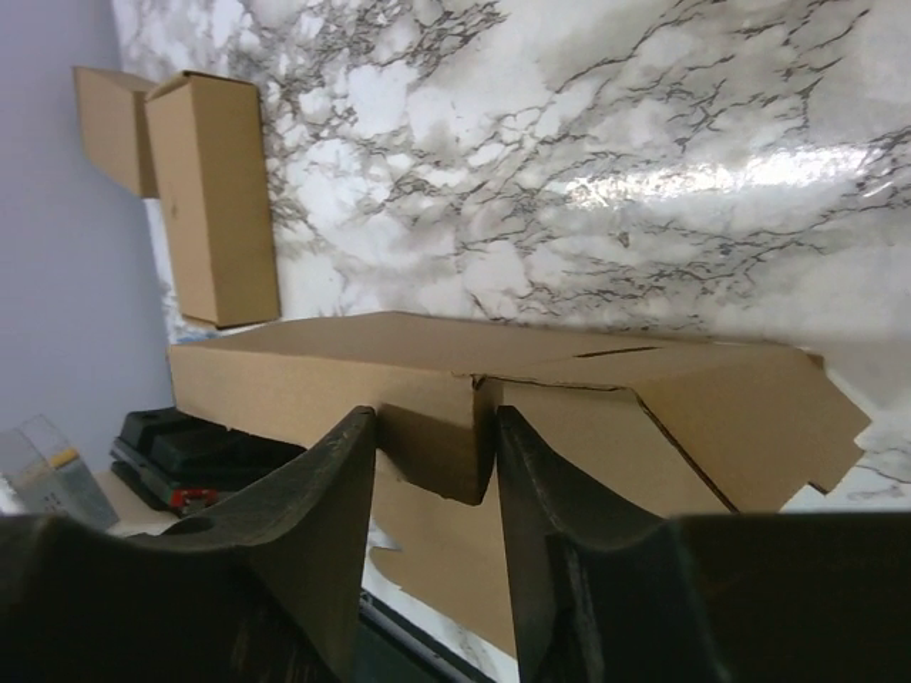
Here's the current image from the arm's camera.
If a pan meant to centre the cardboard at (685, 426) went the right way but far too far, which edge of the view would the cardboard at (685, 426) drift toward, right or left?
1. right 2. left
2
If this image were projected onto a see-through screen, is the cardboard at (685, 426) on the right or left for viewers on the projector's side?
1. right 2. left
1
